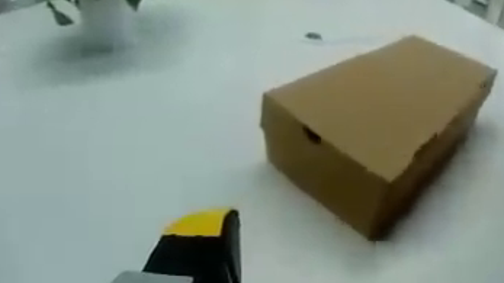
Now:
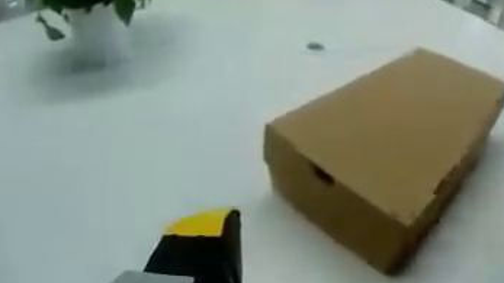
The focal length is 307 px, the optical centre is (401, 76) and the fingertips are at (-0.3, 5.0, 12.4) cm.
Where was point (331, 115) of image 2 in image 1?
[324, 87]
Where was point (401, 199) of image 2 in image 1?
[385, 161]
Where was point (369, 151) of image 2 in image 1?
[357, 118]
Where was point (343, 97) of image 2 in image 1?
[338, 73]
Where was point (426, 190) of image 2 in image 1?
[408, 153]
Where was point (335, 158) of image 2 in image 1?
[327, 124]
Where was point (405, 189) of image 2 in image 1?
[391, 152]
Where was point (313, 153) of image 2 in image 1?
[306, 117]
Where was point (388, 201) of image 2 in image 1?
[370, 159]
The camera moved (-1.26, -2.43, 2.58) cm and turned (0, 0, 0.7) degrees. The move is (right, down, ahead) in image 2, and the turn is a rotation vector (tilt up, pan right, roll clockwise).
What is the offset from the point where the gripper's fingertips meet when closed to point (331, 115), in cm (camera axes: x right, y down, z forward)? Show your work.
Same point in image 1: (324, 87)
Lens distortion: small
Without the rotation = (324, 87) rotated by (0, 0, -0.7) degrees = (324, 88)
Shift in y = 88 - 115 = -27 px
Pixels from centre = 88 - 76 = 12 px
Depth = (focal length * move down - pixels from centre * move ahead) / shift = (307 * (-2.43) - 12 * 2.58) / (-27) = (-746.01 - 30.96) / (-27) = -776.97 / (-27) = 28.8 cm
Right of the camera = (x - centre x) * depth / focal length = (331 - 401) * 28.8 / 307 = -6.6 cm
Down from the camera = (y - centre y) * depth / focal length = (115 - 76) * 28.8 / 307 = 3.7 cm
Offset = (right, down, depth) - fingertips = (-6.6, 3.7, 28.8) - (-0.3, 5.0, 12.4) = (-6.3, -1.3, 16.4) cm
Between the fingers? no
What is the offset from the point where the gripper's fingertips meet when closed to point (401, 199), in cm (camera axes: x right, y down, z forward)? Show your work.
Same point in image 1: (385, 161)
Lens distortion: too large to triangulate
Depth: about 21.5 cm
Right of the camera: about 0.0 cm
Down from the camera: about 9.1 cm
Offset = (right, down, depth) - fingertips = (0.0, 9.1, 21.5) - (-0.3, 5.0, 12.4) = (0.3, 4.1, 9.1) cm
Between the fingers? no
